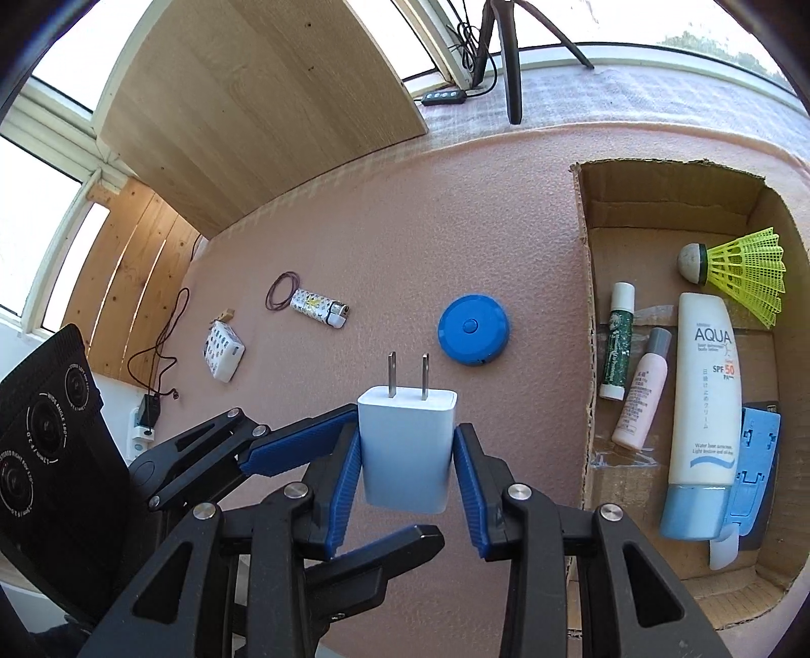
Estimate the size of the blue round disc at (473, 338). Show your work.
Actual size ~ 5.0 cm
Opposite edges: (473, 294), (473, 365)
Size in pixels = 365 - 294 = 71 px
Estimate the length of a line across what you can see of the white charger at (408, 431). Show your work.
Actual size ~ 3.5 cm
Opposite edges: (359, 427), (452, 436)
Size in pixels = sqrt((452 - 359)**2 + (436 - 427)**2) = 93 px
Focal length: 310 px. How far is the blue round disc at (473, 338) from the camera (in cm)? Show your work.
Distance from the camera = focal length * actual size / size in pixels = 310 * 5.0 / 71 = 21.8 cm
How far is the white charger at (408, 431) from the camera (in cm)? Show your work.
Distance from the camera = focal length * actual size / size in pixels = 310 * 3.5 / 93 = 11.7 cm
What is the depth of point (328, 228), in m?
0.35
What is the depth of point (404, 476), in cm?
11.2
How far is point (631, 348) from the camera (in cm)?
15.8
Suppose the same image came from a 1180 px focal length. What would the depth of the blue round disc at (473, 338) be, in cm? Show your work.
Distance from the camera = focal length * actual size / size in pixels = 1180 * 5.0 / 71 = 83.1 cm
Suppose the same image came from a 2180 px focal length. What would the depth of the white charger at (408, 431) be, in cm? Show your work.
Distance from the camera = focal length * actual size / size in pixels = 2180 * 3.5 / 93 = 82.0 cm
